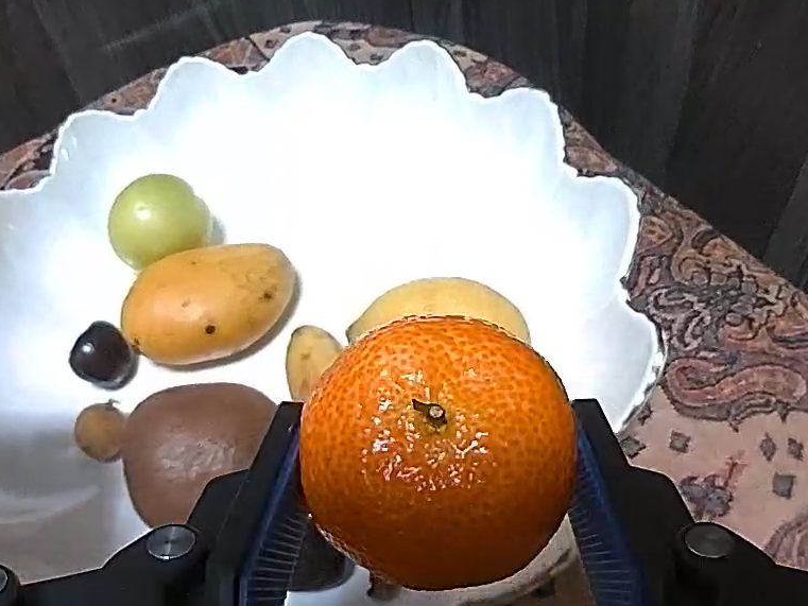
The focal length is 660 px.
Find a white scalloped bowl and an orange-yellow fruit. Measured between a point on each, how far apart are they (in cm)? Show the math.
White scalloped bowl: at (382, 177), depth: about 29.6 cm
Orange-yellow fruit: at (435, 454), depth: about 8.7 cm
Difference across the image: about 6.4 cm
Depth difference = 29.6 - 8.7 = 20.9 cm
Total distance = sqrt(difference across the image^2 + depth difference^2) = sqrt(6.4^2 + 20.9^2) = 21.9 cm
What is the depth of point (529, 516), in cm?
8.8
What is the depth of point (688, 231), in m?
0.299
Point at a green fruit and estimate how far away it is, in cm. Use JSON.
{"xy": [158, 215], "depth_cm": 26.5}
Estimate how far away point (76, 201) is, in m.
0.279
